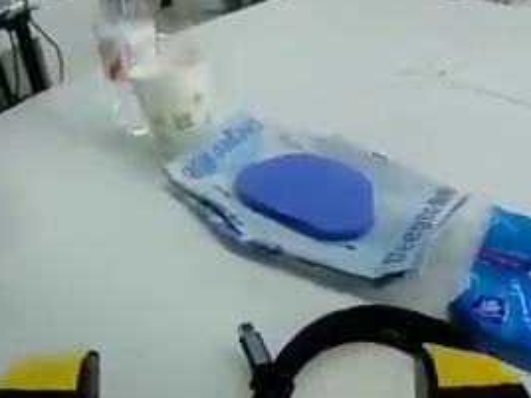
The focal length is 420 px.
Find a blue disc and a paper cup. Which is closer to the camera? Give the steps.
Blue disc: pixel (316, 195), depth ≈ 29.6 cm
Paper cup: pixel (171, 84), depth ≈ 33.8 cm
Depths: 29.6 < 33.8
Closer: blue disc
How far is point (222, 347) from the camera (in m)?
0.214
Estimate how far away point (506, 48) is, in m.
0.554
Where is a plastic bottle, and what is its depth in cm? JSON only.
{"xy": [121, 26], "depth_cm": 36.6}
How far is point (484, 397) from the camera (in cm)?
7.5
